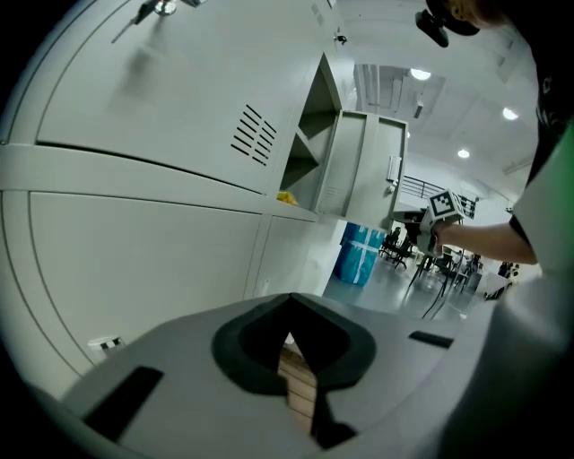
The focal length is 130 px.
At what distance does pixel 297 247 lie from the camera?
402 millimetres

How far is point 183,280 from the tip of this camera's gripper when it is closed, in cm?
13.1

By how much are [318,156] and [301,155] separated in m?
0.067

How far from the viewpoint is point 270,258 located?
28.7cm

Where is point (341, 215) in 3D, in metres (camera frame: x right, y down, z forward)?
(0.181, -0.044, 0.436)

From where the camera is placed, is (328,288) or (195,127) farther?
(328,288)

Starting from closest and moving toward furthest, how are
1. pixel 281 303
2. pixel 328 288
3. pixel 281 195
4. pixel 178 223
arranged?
pixel 281 303 < pixel 178 223 < pixel 281 195 < pixel 328 288

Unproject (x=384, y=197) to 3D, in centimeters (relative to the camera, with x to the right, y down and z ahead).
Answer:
(31.3, -10.0, 37.8)

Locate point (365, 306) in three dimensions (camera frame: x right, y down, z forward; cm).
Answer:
(74.1, 74.2, 107.9)

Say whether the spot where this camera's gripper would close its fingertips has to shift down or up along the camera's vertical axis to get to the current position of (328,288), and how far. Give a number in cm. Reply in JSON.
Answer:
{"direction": "down", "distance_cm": 56.1}

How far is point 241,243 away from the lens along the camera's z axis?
0.199m

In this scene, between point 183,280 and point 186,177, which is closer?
point 186,177

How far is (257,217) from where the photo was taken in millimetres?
214

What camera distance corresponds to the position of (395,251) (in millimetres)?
3292

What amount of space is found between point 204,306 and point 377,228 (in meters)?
0.486

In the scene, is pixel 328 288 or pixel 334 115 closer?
pixel 334 115

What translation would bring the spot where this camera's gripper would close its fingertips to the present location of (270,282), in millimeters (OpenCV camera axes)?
(-51, 83, 212)

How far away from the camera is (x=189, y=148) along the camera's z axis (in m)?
0.098

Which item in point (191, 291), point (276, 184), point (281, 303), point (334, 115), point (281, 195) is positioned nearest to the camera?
point (281, 303)

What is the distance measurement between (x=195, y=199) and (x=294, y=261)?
34.8 centimetres

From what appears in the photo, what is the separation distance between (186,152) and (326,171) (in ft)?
1.419

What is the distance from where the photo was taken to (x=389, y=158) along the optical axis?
1.175 feet

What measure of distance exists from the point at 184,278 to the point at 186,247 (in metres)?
0.039

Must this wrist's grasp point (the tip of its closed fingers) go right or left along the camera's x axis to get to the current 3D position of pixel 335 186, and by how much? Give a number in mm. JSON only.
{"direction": "right", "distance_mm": 157}

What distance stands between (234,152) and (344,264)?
1.652m

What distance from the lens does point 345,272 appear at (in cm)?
151.3

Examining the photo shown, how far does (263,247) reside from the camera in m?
0.252
